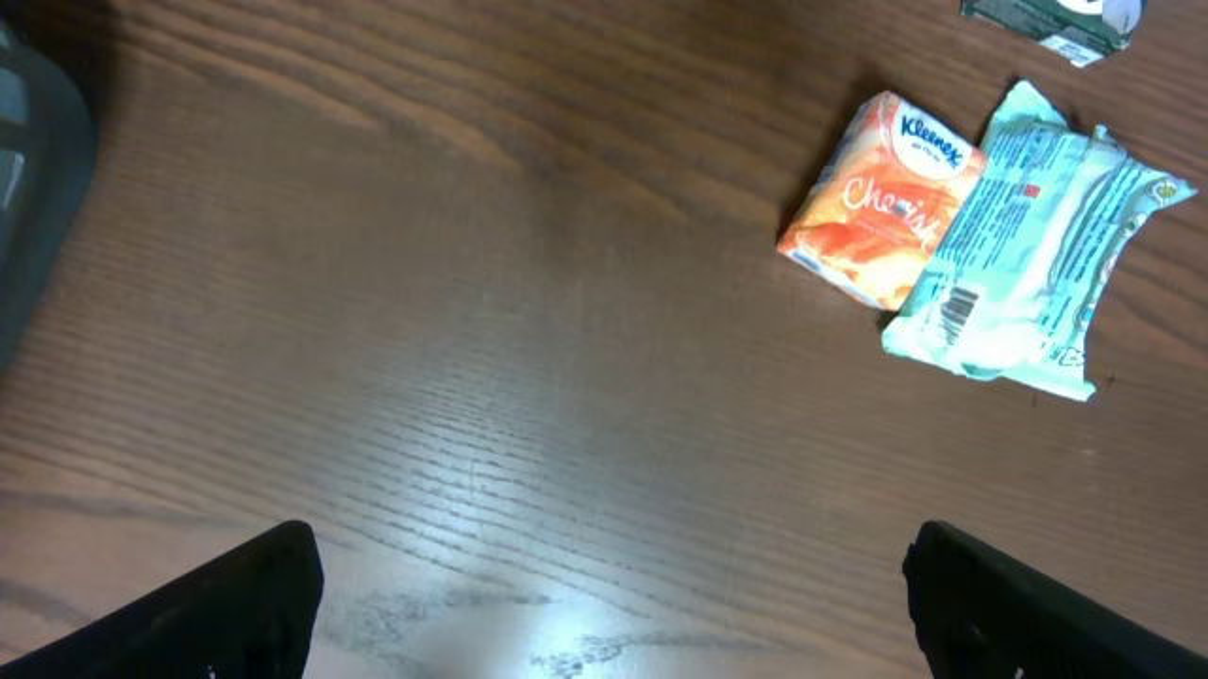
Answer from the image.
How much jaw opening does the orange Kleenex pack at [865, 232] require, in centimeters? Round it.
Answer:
5 cm
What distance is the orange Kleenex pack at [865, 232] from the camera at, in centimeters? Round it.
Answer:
24 cm
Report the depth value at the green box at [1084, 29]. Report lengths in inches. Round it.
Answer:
10 in
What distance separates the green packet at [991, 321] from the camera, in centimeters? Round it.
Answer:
25 cm
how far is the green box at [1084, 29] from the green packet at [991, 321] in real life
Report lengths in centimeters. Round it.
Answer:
13 cm
